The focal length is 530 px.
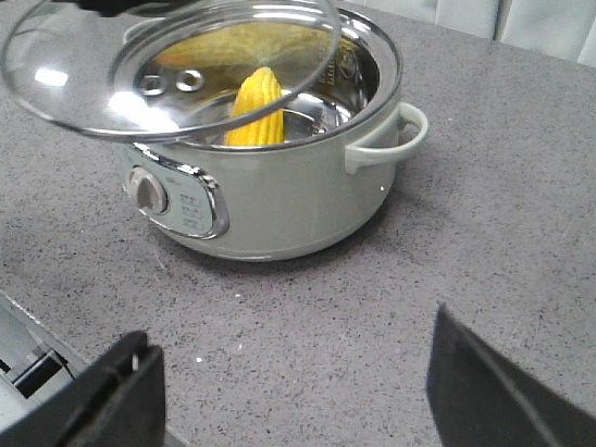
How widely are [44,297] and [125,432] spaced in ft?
1.282

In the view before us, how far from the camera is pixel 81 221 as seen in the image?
0.501 meters

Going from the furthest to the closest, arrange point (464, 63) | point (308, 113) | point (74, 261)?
point (464, 63)
point (308, 113)
point (74, 261)

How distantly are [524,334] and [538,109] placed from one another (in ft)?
1.011

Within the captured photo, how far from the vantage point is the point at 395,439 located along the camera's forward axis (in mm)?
355

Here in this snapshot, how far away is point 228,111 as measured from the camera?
21.00 inches

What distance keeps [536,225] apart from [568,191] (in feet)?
0.199

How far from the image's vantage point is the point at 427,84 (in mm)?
651

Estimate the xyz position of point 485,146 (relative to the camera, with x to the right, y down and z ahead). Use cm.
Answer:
(19.5, -8.1, 56.7)

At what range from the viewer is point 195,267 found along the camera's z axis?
45.9 cm

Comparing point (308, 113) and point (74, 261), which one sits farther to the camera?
point (308, 113)

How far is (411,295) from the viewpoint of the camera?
1.424 ft

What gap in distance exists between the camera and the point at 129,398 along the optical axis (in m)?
0.094

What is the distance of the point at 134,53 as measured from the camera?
455 millimetres

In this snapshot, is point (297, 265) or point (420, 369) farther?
point (297, 265)

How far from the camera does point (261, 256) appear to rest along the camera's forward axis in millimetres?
425

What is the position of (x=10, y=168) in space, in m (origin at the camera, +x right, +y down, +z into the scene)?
(-0.302, -0.058, 0.558)

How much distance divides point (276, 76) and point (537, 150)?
27.8cm

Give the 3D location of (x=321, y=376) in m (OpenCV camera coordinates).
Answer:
(0.017, 0.110, 0.386)

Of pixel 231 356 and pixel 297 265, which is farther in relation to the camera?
pixel 297 265

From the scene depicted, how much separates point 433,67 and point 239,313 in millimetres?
425

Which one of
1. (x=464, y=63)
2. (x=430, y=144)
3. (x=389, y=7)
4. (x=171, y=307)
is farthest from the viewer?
(x=389, y=7)

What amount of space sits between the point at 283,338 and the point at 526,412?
0.338 meters
